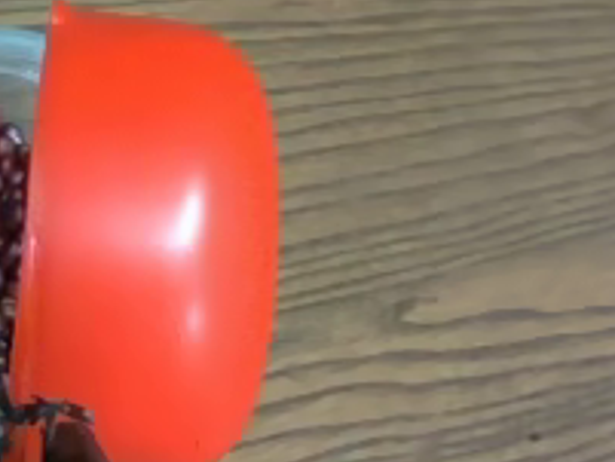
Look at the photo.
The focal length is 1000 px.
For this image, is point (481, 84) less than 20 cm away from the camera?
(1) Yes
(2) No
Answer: (2)
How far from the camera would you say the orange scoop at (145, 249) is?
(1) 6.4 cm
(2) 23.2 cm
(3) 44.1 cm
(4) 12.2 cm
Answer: (4)
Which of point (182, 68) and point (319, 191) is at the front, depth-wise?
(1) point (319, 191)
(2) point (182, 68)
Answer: (2)
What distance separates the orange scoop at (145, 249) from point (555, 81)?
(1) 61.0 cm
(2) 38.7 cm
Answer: (2)
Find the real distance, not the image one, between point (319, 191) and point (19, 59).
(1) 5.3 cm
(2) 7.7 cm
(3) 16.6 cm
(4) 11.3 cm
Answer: (3)
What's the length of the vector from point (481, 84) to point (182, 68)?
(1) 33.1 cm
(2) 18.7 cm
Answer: (1)
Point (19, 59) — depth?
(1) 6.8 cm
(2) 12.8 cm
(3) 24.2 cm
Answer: (3)
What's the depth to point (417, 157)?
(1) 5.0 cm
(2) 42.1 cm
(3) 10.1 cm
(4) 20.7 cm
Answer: (2)
